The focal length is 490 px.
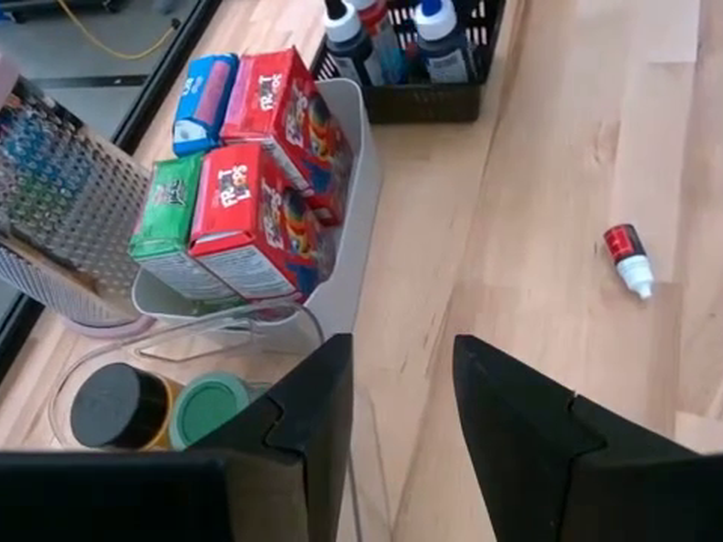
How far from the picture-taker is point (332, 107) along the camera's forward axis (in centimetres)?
38.0

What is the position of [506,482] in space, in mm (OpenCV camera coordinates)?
(23, 34, 77)

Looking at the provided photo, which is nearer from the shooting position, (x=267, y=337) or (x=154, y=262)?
(x=154, y=262)

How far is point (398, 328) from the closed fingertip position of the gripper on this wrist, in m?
0.237

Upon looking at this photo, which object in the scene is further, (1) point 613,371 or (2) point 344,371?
(1) point 613,371

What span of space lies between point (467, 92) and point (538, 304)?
0.170 meters

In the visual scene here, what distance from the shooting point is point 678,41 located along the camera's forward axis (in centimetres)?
38.4

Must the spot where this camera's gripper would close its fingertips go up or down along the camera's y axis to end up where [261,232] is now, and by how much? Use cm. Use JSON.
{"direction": "up", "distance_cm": 4.1}

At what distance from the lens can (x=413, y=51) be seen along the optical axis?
0.450m

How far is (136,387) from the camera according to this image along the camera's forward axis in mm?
251

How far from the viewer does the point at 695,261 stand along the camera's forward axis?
1.000 ft

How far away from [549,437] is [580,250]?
298mm

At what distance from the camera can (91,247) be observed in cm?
36.7

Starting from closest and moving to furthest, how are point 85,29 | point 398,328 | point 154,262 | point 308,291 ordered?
point 154,262, point 308,291, point 398,328, point 85,29

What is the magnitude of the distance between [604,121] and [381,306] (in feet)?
0.726

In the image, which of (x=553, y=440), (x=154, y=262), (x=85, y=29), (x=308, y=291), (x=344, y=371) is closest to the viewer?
(x=553, y=440)

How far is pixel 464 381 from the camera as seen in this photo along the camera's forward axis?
3.73 inches

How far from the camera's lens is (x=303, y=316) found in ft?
0.928

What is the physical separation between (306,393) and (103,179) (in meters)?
0.368

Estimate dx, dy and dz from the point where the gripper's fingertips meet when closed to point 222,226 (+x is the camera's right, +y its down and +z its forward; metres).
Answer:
(-0.085, -0.044, 0.155)

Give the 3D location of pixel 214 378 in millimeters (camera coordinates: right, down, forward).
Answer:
(-73, 54, 242)

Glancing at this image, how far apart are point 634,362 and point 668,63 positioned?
0.244 meters

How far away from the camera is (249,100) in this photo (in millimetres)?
316

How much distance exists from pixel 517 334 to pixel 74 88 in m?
2.650

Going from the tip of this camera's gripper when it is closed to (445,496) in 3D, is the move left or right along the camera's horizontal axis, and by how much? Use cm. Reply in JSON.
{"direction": "right", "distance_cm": 4.0}

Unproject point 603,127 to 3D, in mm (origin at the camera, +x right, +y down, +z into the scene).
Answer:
(184, -109, 369)

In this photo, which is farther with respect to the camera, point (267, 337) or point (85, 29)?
point (85, 29)
